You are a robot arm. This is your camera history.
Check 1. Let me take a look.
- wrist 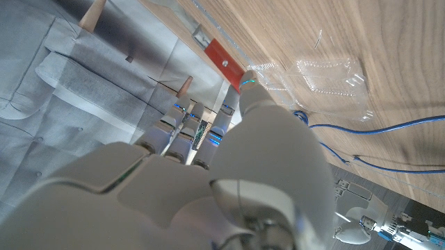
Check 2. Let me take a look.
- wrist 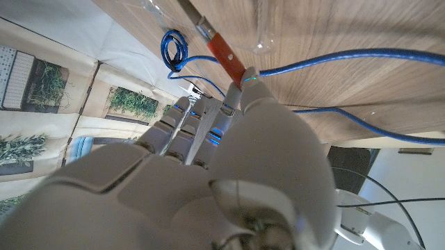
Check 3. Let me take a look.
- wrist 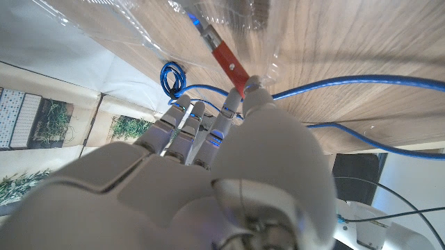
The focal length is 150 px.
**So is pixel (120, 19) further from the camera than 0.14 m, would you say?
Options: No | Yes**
Yes

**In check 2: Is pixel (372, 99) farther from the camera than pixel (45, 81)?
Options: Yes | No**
No

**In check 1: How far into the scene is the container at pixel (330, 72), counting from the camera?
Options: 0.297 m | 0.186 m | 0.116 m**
0.297 m

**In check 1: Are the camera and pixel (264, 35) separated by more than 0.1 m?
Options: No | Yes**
Yes

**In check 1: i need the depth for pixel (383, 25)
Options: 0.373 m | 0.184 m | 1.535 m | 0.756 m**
0.184 m

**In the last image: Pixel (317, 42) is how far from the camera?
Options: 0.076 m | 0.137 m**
0.137 m

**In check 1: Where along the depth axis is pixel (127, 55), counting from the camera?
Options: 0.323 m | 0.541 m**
0.541 m

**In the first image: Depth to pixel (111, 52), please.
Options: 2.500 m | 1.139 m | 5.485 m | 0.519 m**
0.519 m

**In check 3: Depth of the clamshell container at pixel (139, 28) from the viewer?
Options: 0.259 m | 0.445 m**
0.259 m

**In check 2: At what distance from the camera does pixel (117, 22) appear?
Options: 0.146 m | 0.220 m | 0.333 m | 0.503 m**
0.503 m

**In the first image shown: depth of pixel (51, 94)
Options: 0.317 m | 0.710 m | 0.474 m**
0.474 m

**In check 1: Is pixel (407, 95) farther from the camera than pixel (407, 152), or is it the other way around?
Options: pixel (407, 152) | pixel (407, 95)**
pixel (407, 152)

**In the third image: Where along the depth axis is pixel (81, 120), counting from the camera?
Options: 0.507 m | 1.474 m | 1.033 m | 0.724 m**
0.507 m

